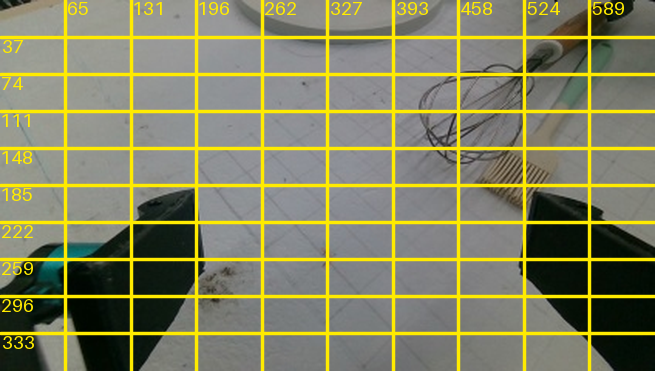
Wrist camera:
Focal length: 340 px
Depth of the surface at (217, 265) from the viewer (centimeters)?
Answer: 16.6 cm
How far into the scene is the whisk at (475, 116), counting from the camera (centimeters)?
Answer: 22.9 cm
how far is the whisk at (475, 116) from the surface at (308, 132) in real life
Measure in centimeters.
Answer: 11.5 cm
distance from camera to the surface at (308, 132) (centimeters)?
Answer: 21.9 cm
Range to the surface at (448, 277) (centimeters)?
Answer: 16.3 cm
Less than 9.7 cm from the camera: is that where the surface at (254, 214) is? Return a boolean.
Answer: False
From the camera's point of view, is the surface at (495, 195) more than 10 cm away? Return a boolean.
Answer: True
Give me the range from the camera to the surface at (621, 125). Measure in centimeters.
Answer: 22.7 cm
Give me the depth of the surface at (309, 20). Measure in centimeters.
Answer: 27.9 cm
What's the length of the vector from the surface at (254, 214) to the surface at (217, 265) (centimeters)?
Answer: 3.3 cm
